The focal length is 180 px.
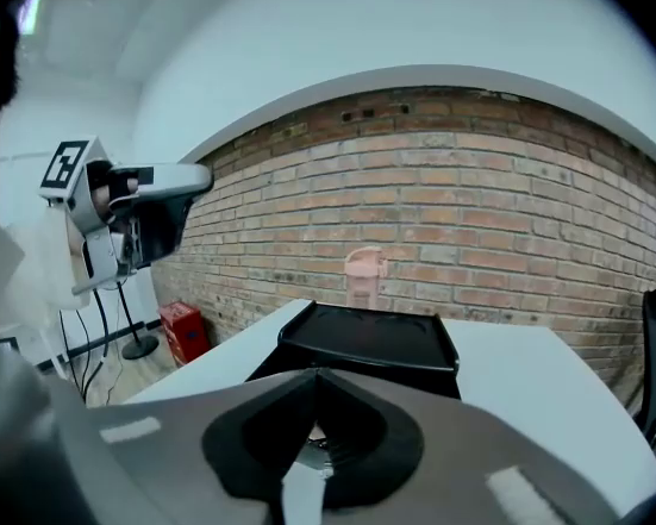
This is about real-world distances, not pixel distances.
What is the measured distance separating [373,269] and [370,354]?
0.681 ft

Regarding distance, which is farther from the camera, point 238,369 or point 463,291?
point 463,291

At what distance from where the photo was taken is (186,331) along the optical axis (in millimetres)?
924

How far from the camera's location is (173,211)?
0.537ft

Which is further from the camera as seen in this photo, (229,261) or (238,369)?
(229,261)

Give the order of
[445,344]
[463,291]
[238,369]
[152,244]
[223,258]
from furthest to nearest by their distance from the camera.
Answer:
1. [223,258]
2. [463,291]
3. [238,369]
4. [445,344]
5. [152,244]

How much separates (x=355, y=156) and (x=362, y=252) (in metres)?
0.383

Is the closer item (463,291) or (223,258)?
(463,291)

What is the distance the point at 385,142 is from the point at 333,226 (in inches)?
13.15

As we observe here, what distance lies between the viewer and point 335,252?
65.9 cm

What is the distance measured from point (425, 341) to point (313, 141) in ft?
2.363

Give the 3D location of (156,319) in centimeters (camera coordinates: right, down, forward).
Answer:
(-220.8, 69.0, 169.7)

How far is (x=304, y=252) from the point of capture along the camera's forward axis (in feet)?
2.333

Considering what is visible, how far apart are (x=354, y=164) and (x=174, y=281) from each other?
1.693 m

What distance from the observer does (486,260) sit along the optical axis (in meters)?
0.465

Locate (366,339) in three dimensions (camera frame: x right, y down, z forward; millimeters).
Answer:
(57, 113, 250)

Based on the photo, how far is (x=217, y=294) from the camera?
3.327 ft

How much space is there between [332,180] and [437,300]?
541 mm

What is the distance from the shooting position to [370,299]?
41.7 centimetres

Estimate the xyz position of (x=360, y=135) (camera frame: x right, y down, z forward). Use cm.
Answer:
(11.2, -43.6, 55.7)

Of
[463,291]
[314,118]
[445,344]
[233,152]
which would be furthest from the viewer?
[233,152]

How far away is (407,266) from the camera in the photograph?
565 mm

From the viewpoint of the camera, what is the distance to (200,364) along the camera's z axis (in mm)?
265
